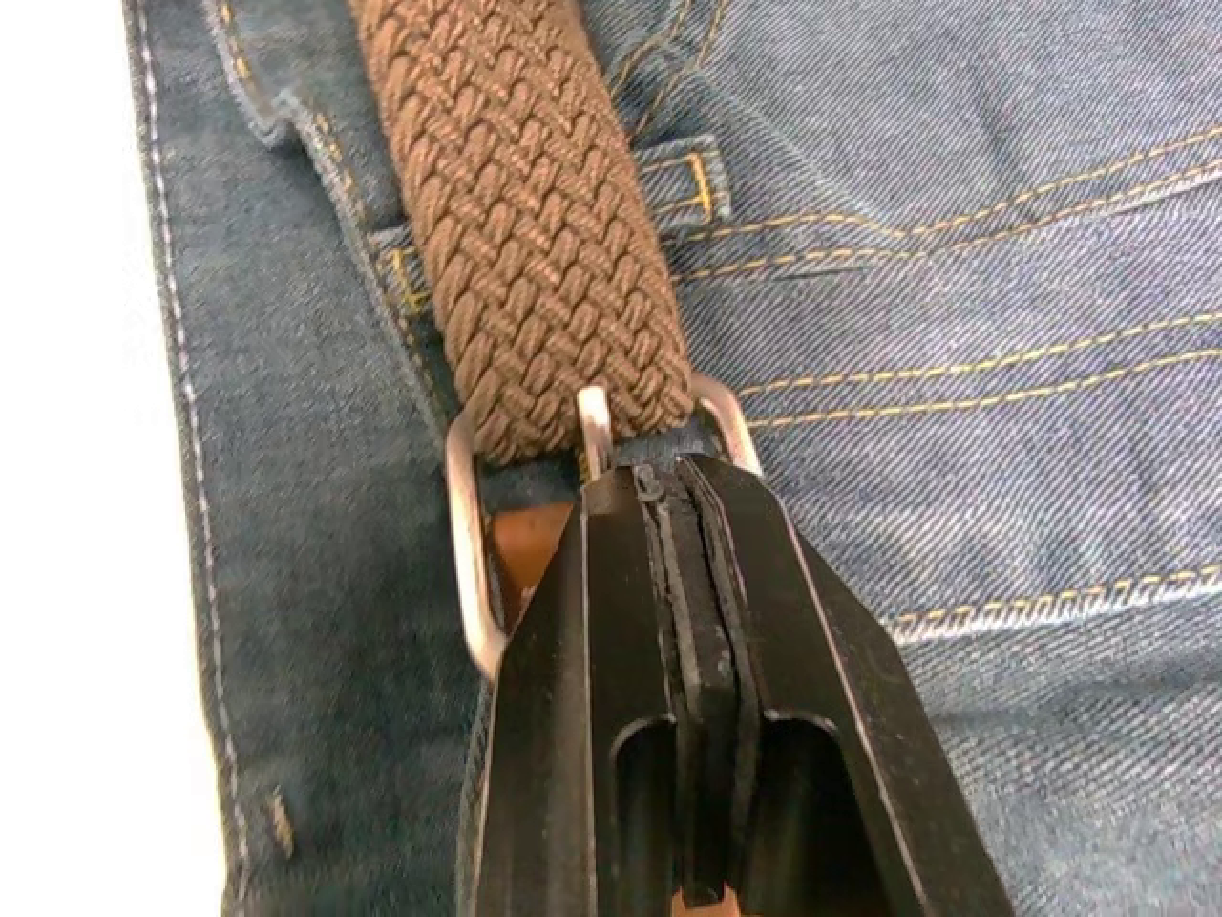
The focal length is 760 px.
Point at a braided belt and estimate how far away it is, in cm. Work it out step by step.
Position in the image: (545, 268)
Edges: (417, 239), (634, 179)
Apparent span = √((634 − 417)² + (239 − 179)²) = 225 px
True span ≈ 3.0 cm
Distance from the camera = focal length × true span / apparent span = 760 × 3.0 / 225 = 10.1 cm
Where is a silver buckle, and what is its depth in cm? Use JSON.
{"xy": [485, 639], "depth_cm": 8.8}
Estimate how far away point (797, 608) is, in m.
0.06
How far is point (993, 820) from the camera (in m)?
0.10
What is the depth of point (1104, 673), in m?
0.10
